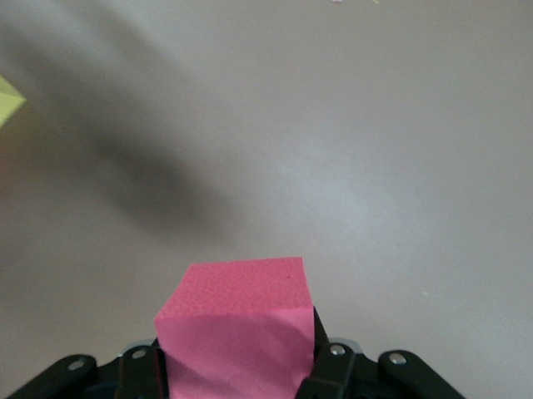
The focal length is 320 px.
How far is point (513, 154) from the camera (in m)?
0.385
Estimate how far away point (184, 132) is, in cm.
36.9
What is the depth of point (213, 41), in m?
0.359
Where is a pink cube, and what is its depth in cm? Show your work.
Position in the image: (236, 324)
Endpoints: (156, 328), (313, 328)
Apparent size = 313 - 156 = 157 px
Physical size ≈ 5.7 cm
Depth = focal length × physical size / apparent size = 320 × 5.7 / 157 = 11.6 cm
